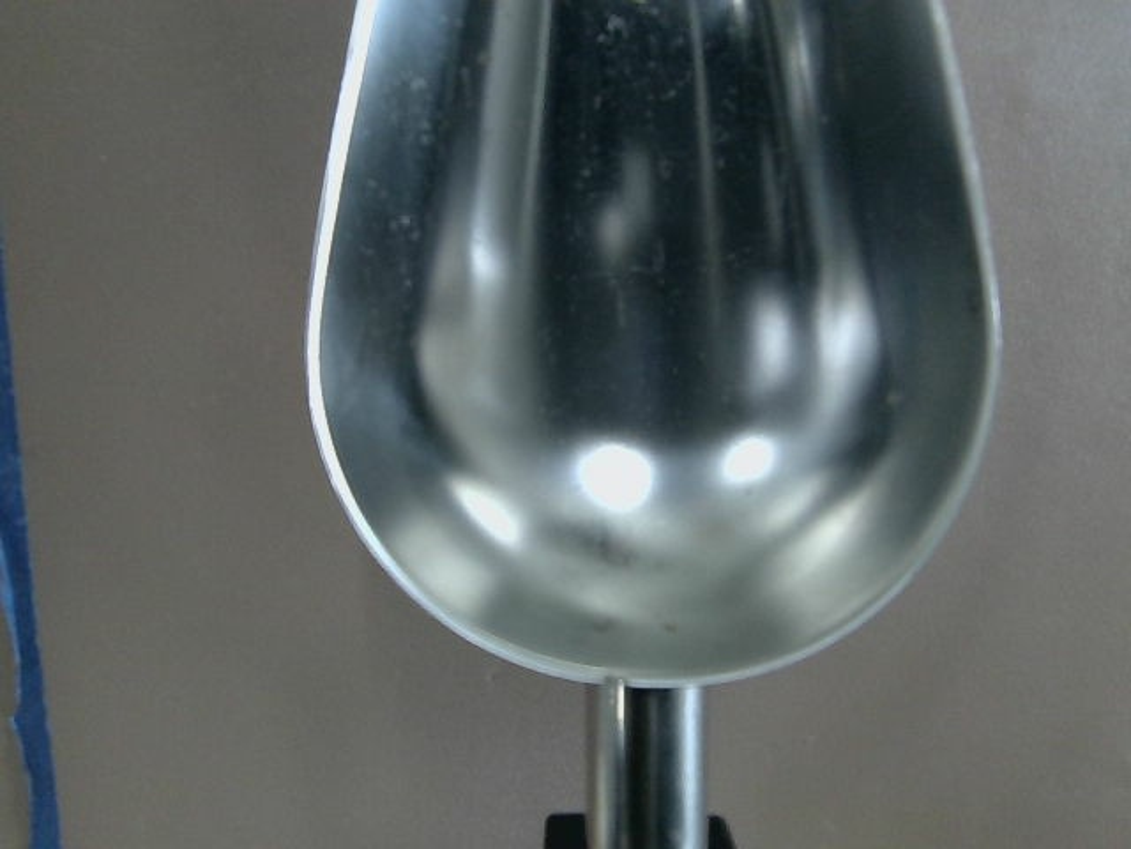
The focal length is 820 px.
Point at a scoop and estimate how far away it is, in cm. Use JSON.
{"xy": [654, 340], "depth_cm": 15.3}
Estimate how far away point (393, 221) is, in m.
0.152
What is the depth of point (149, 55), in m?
0.185
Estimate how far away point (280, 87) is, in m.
0.188
